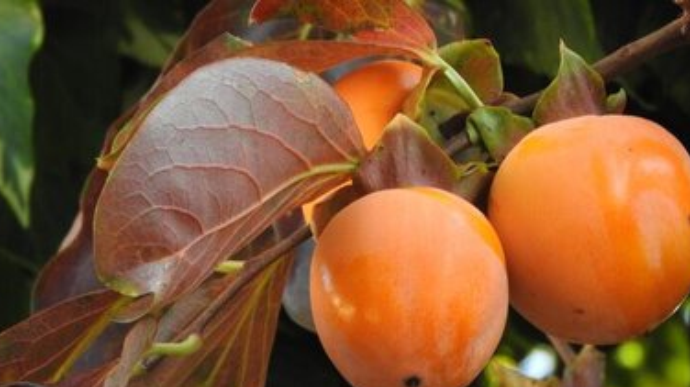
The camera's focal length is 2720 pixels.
**Question:** Straight-line distance, the orange persimmon fruit at (599, 226) to the cluster of persimmons at (562, 277)?
**Answer:** 0.7in

**Question:** Could you estimate how far the orange persimmon fruit at (599, 226) is from the camera?
**Answer:** The camera is 30.4in from the orange persimmon fruit at (599, 226).

**Question:** From this vantage point, how far off is the cluster of persimmons?
**Answer:** The depth is 30.3in.

